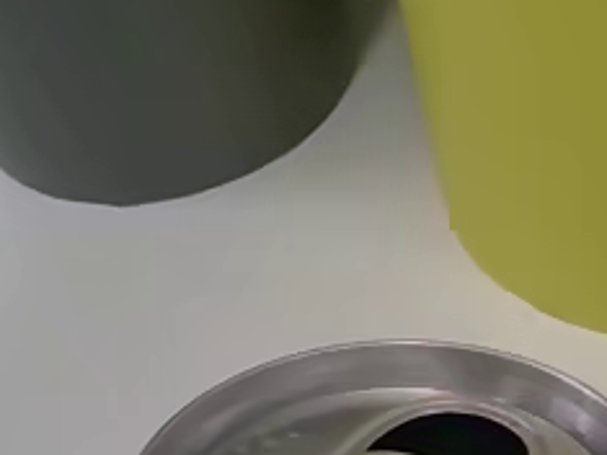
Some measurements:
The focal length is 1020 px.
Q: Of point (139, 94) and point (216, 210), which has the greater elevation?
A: point (139, 94)
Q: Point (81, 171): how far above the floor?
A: 16 mm
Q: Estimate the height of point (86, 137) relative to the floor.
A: 32 mm
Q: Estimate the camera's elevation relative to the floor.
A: 236 mm
